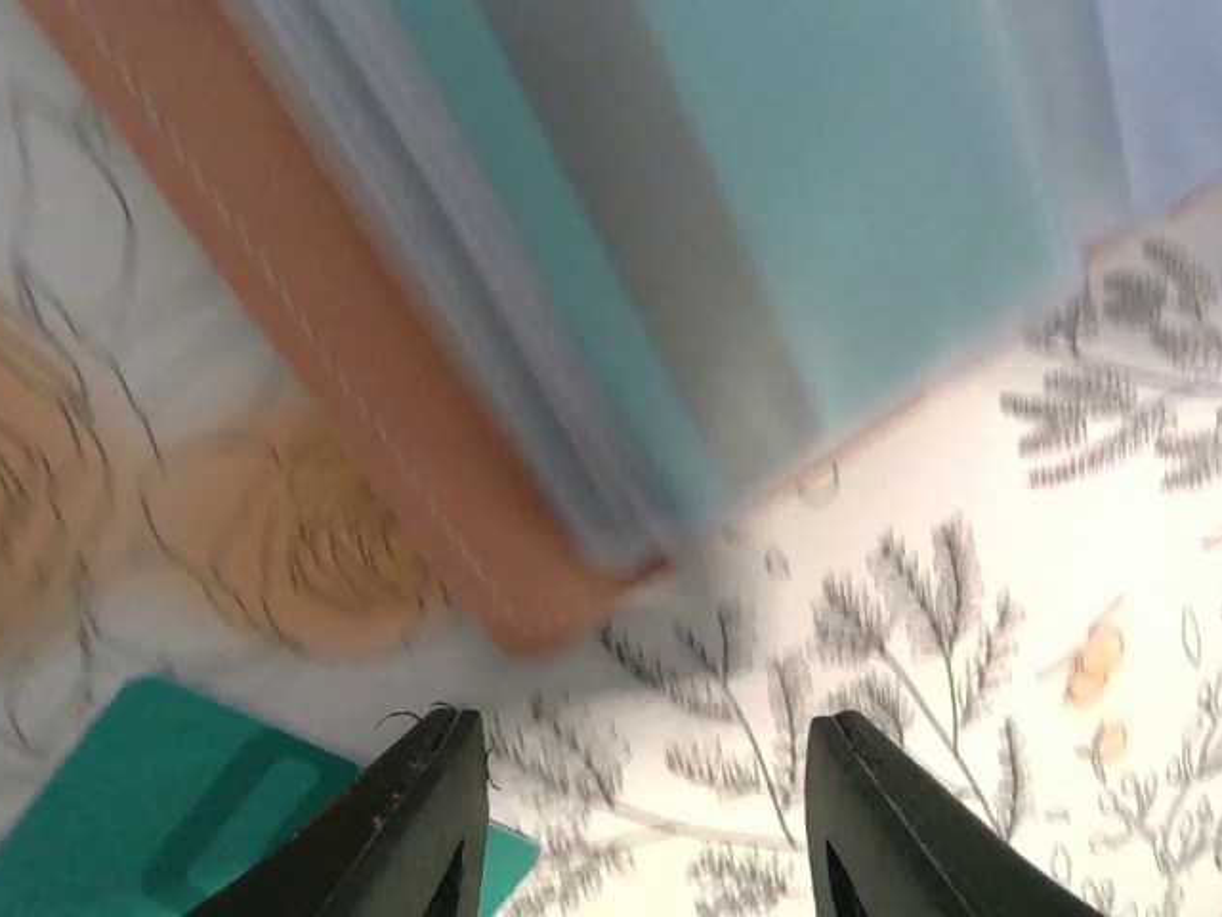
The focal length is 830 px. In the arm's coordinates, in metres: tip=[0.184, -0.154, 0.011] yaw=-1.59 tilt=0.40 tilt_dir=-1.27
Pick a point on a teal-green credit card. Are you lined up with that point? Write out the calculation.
Teal-green credit card: pixel (182, 788)
Spot straight below the gripper: (620, 708)
Gap right in the picture ≈ -0.049 m
Gap up in the picture ≈ 0.003 m
Picture right, in the arm's axes = (cos(yaw), sin(yaw)) = (cos(-1.59), sin(-1.59)) = (-0.019, -1.000)
Picture up, in the arm's axes = (-sin(yaw), cos(yaw)) = (1.000, -0.019)
Move = gap right × picture right + gap up × picture up = -0.049 × (-0.019, -1.000) + 0.003 × (1.000, -0.019) = (0.004, 0.049) m
New position = tip + move = (0.184, -0.154) + (0.004, 0.049) = (0.188, -0.105) m
Length of the move = √(0.004² + 0.049²) = 0.049 m
Lined up (within 0.02 m)? 0.049 ≥ 0.02, so no
